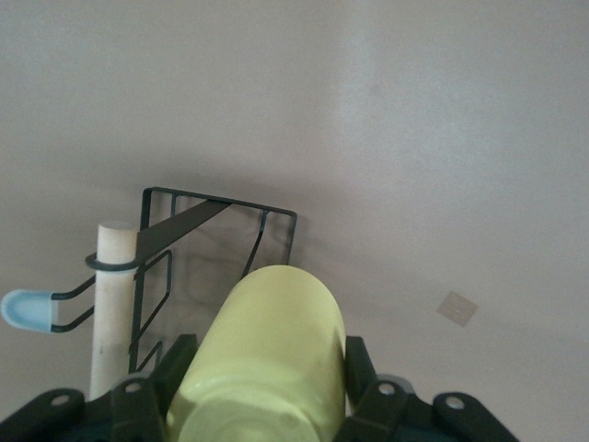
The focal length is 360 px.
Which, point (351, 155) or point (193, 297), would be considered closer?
point (351, 155)

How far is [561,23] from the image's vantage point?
265 millimetres

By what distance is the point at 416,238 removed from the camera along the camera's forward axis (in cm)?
30.3

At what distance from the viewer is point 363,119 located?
0.940 ft

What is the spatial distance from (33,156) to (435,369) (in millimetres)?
408

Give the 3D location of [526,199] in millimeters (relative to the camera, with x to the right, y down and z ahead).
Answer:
(190, -19, 291)

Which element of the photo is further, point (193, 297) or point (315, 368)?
point (193, 297)

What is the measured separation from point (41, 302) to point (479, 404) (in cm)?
18.4

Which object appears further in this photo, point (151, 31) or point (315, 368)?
point (151, 31)

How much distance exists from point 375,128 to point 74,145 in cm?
25.7

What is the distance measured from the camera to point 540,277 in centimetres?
30.3

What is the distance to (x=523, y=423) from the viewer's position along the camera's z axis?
33.0 cm

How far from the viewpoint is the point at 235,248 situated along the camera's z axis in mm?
314

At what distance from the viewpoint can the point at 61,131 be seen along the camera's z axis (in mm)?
304

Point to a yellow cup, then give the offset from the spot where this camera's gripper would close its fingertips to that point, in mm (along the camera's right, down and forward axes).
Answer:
[267, 346], offset (0, -16, -38)

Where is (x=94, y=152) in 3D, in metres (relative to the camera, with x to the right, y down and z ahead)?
(-0.175, -0.060, 0.305)

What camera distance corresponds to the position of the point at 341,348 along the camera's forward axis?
159mm

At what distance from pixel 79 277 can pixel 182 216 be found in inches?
7.15
